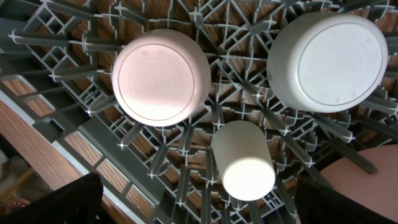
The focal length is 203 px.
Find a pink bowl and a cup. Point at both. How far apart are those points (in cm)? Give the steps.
Pink bowl: pixel (160, 74), depth: about 20.6 cm
Cup: pixel (244, 168), depth: about 21.1 cm
Gap across the image: about 13.0 cm
Depth gap = 21.1 - 20.6 = 0.5 cm
Distance = sqrt(gap across the image^2 + depth gap^2) = sqrt(13.0^2 + 0.5^2) = 13.0 cm
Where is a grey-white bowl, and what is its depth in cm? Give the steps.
Position in the image: (329, 59)
Edges: (325, 112), (329, 12)
Apparent size = sqrt((329 - 325)^2 + (112 - 12)^2) = 100 px
Actual size: about 9.9 cm
Depth = focal length * actual size / apparent size = 203 * 9.9 / 100 = 20.1 cm
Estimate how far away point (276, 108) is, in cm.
29.5
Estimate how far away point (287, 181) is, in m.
0.327
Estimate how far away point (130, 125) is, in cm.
31.2
